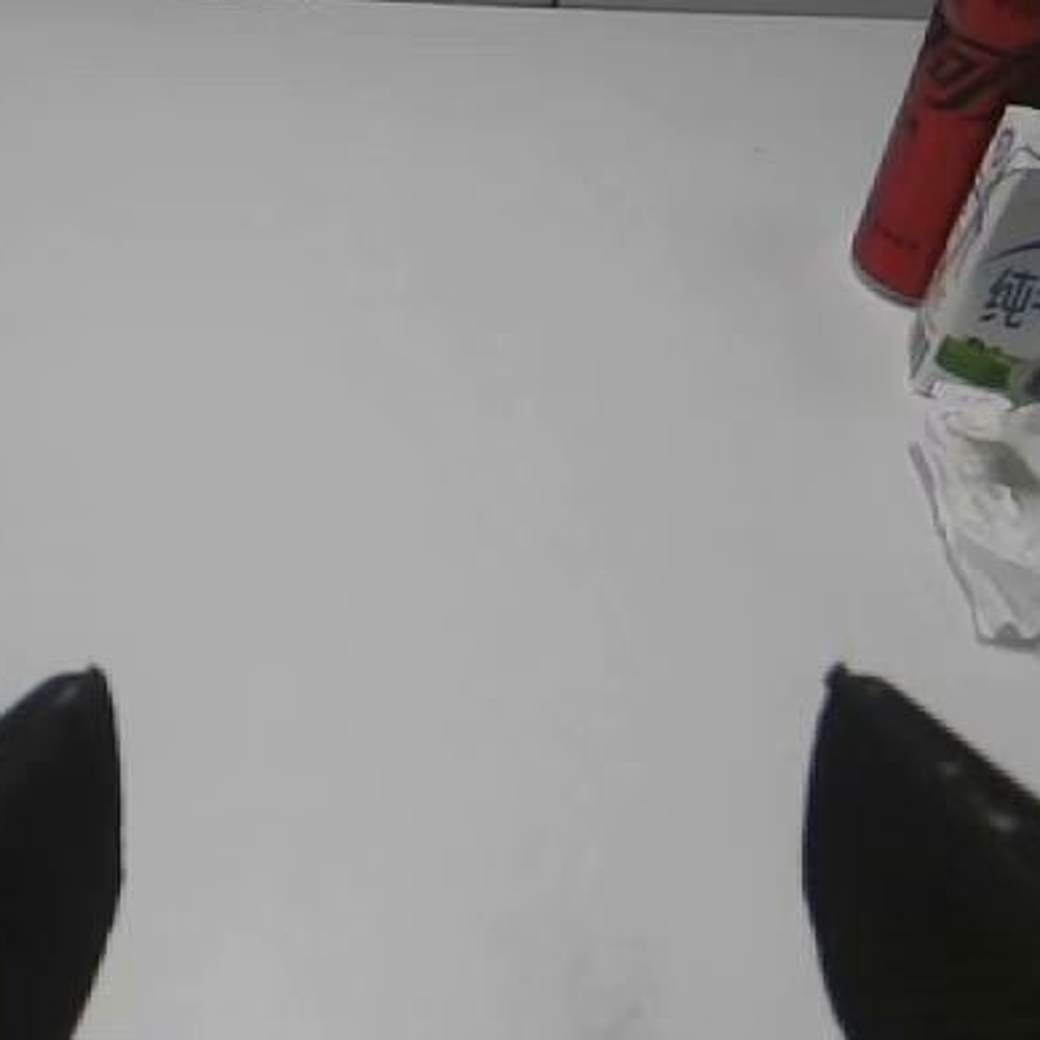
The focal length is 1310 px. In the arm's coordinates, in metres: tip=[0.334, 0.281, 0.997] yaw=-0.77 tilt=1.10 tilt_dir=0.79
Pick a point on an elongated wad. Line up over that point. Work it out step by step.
Elongated wad: pixel (1009, 536)
Spot straight below the gripper: below the picture
Error right in the picture ≈ 0.194 m
Error up in the picture ≈ 0.213 m
Picture right, in the arm's axes = (cos(yaw), sin(yaw)) = (cos(-0.77), sin(-0.77)) = (0.718, -0.696)
Picture up, in the arm's axes = (-sin(yaw), cos(yaw)) = (0.696, 0.718)
Move = error right × picture right + error up × picture up = 0.194 × (0.718, -0.696) + 0.213 × (0.696, 0.718) = (0.288, 0.018) m
New position = tip + move = (0.334, 0.281) + (0.288, 0.018) = (0.622, 0.299) m
Distance to move = √(0.288² + 0.018²) = 0.289 m
Lined up already (within 0.02 m)? 0.289 ≥ 0.02, so no
